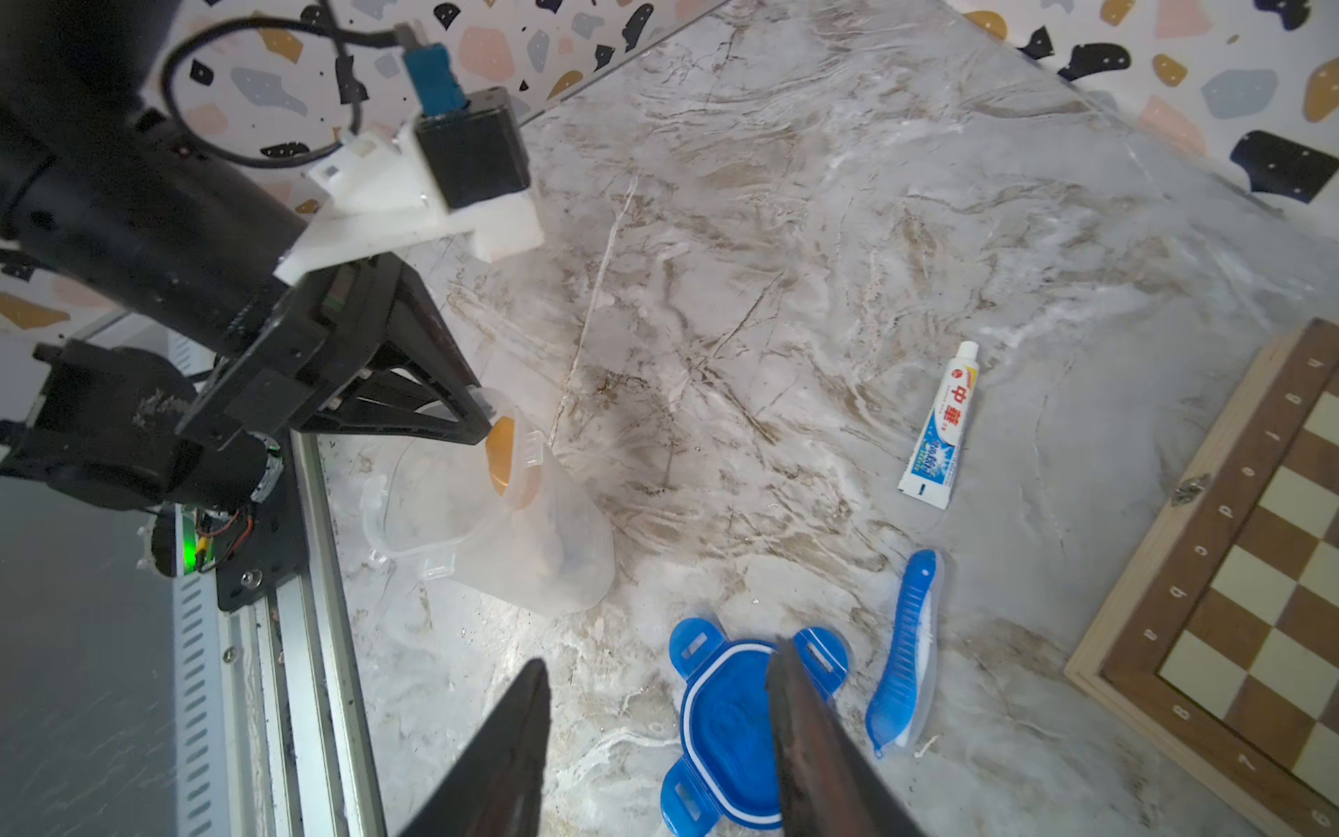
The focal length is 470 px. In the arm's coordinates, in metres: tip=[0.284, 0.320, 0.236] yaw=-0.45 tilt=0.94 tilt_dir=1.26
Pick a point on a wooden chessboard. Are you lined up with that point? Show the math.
Wooden chessboard: pixel (1206, 655)
Where the gripper would land if lowered vertically: (728, 672)
Offset right in the picture ≈ 0.227 m
Offset up in the picture ≈ 0.009 m
Picture right, in the arm's axes = (cos(yaw), sin(yaw)) = (cos(-0.45), sin(-0.45)) = (0.900, -0.435)
Picture up, in the arm's axes = (-sin(yaw), cos(yaw)) = (0.435, 0.900)
Move = offset right × picture right + offset up × picture up = 0.227 × (0.900, -0.435) + 0.009 × (0.435, 0.900) = (0.208, -0.091) m
New position = tip + move = (0.284, 0.320) + (0.208, -0.091) = (0.492, 0.229) m
Distance to move = √(0.208² + (-0.091)²) = 0.227 m
Lined up (within 0.02 m)? 0.227 ≥ 0.02, so no
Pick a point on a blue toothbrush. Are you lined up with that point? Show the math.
Blue toothbrush: pixel (899, 707)
Where the gripper would land if lowered vertically: (728, 672)
Offset right in the picture ≈ 0.091 m
Offset up in the picture ≈ -0.015 m
Picture right, in the arm's axes = (cos(yaw), sin(yaw)) = (cos(-0.45), sin(-0.45)) = (0.900, -0.435)
Picture up, in the arm's axes = (-sin(yaw), cos(yaw)) = (0.435, 0.900)
Move = offset right × picture right + offset up × picture up = 0.091 × (0.900, -0.435) + (-0.015) × (0.435, 0.900) = (0.075, -0.053) m
New position = tip + move = (0.284, 0.320) + (0.075, -0.053) = (0.359, 0.267) m
Distance to move = √(0.075² + (-0.053)²) = 0.092 m
Lined up (within 0.02 m)? 0.092 ≥ 0.02, so no
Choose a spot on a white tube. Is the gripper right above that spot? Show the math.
White tube: pixel (932, 469)
Where the gripper would land if lowered vertically: (728, 672)
Offset right in the picture ≈ 0.135 m
Offset up in the picture ≈ 0.110 m
Picture right, in the arm's axes = (cos(yaw), sin(yaw)) = (cos(-0.45), sin(-0.45)) = (0.900, -0.435)
Picture up, in the arm's axes = (-sin(yaw), cos(yaw)) = (0.435, 0.900)
Move = offset right × picture right + offset up × picture up = 0.135 × (0.900, -0.435) + 0.110 × (0.435, 0.900) = (0.169, 0.040) m
New position = tip + move = (0.284, 0.320) + (0.169, 0.040) = (0.453, 0.360) m
Distance to move = √(0.169² + 0.040²) = 0.174 m
Lined up (within 0.02 m)? 0.174 ≥ 0.02, so no
